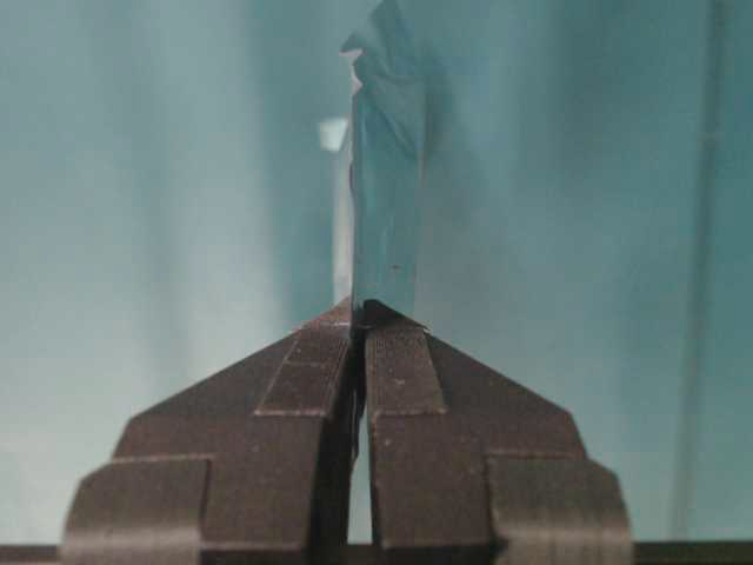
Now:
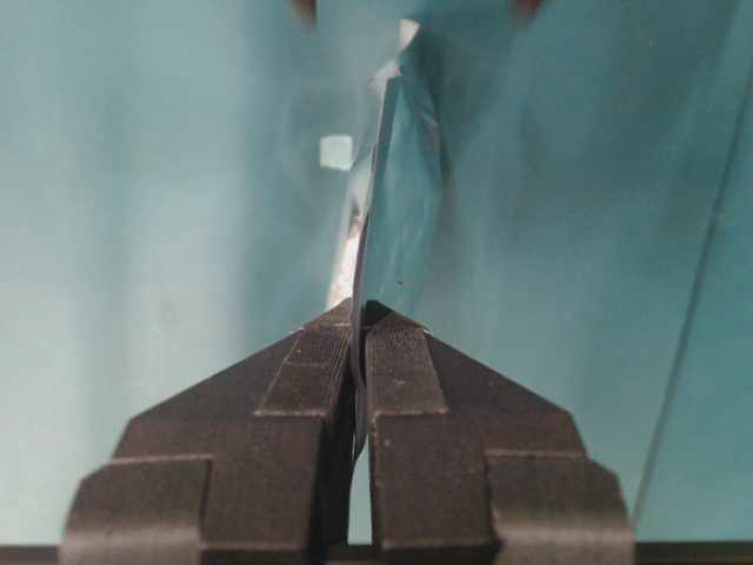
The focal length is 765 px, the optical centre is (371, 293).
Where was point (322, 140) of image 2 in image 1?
[319, 123]
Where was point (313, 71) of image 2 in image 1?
[300, 62]
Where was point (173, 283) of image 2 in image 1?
[211, 273]
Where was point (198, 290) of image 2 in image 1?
[233, 277]
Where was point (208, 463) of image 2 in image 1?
on the gripper
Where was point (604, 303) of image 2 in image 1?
[610, 235]
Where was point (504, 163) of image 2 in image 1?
[487, 116]
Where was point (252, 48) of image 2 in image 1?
[244, 51]
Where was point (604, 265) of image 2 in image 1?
[603, 199]
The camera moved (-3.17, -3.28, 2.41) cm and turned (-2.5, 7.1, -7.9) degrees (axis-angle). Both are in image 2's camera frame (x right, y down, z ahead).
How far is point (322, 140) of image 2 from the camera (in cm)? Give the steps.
Same point in image 1: (319, 123)
Lens distortion: small
Corrected for the turn = (319, 123) rotated by (2.5, -7.1, 7.9) degrees = (249, 73)
Disparity in x = 249 − 322 = -73 px
Pixels from centre = 249 − 371 = -122 px
Depth = (focal length × move right − pixels from centre × move ahead) / disparity = (765 × (-3.17) − (-122) × 2.41) / (-73) = (-2425.05 − (-294.02)) / (-73) = -2131.03 / (-73) = 29.2 cm
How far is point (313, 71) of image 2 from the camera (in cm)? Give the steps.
Same point in image 1: (300, 62)
Lens distortion: small
Corrected for the turn = (300, 62) rotated by (2.5, -7.1, 7.9) degrees = (237, 6)
Disparity in x = 237 − 313 = -76 px
Pixels from centre = 237 − 371 = -134 px
Depth = (focal length × move right − pixels from centre × move ahead) / disparity = (765 × (-3.17) − (-134) × 2.41) / (-76) = (-2425.05 − (-322.94)) / (-76) = -2102.11 / (-76) = 27.7 cm
